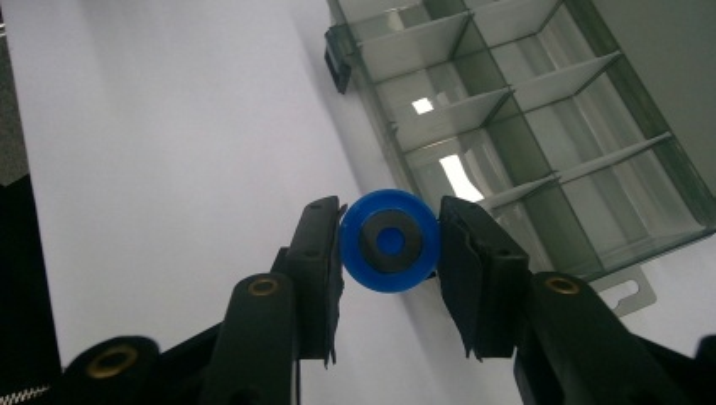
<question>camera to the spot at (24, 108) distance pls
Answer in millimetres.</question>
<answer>217 mm.</answer>
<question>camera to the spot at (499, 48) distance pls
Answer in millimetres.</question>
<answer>234 mm.</answer>
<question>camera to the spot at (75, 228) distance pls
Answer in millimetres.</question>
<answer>200 mm.</answer>
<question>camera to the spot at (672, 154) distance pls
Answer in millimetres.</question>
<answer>178 mm.</answer>
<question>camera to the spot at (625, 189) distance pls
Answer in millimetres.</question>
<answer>212 mm.</answer>
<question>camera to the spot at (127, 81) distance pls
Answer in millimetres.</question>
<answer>223 mm.</answer>
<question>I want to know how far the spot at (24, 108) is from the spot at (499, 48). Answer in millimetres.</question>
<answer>293 mm.</answer>
